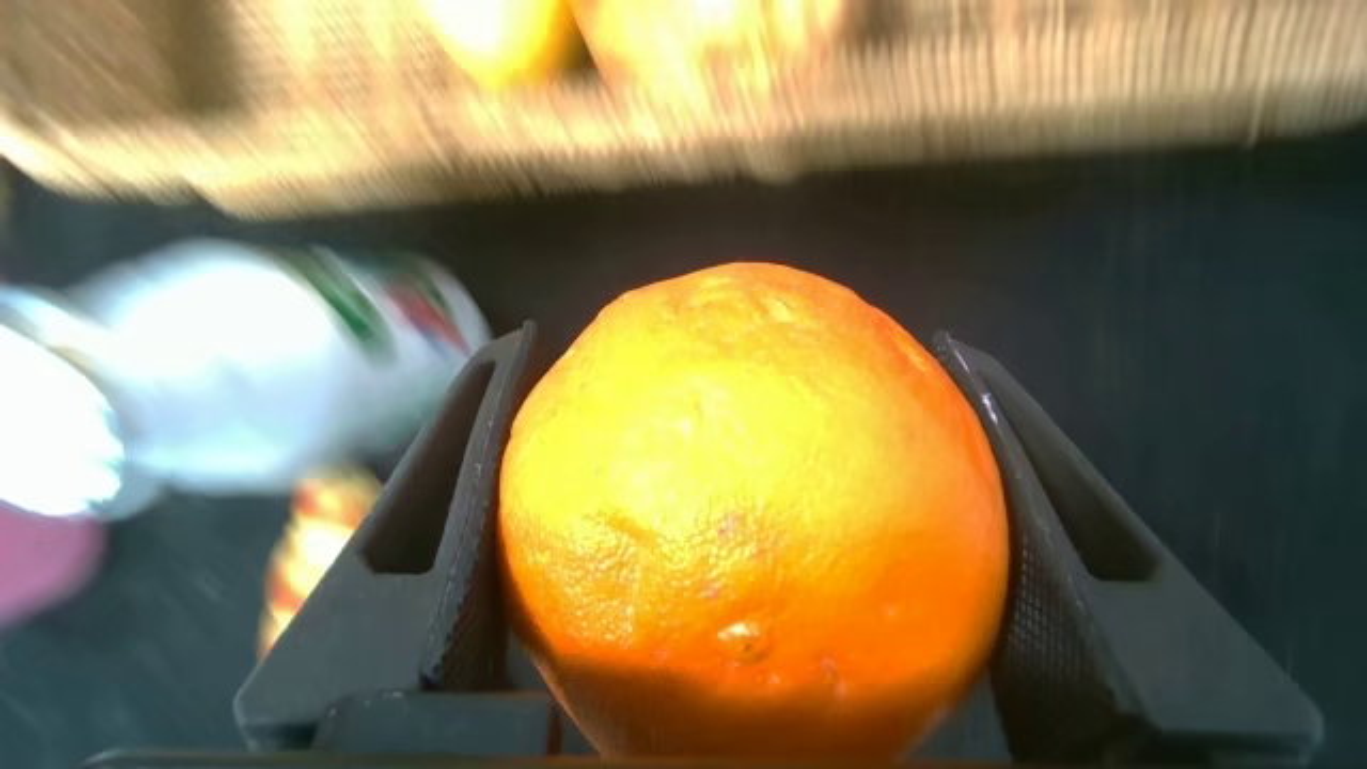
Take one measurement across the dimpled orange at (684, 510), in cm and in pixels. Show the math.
Actual span ~ 6.7 cm
Opposite edges: (500, 510), (1007, 510)
Apparent span = 1007 - 500 = 507 px
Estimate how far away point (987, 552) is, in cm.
8.7
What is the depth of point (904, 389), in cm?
9.0
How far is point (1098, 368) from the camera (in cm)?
22.3
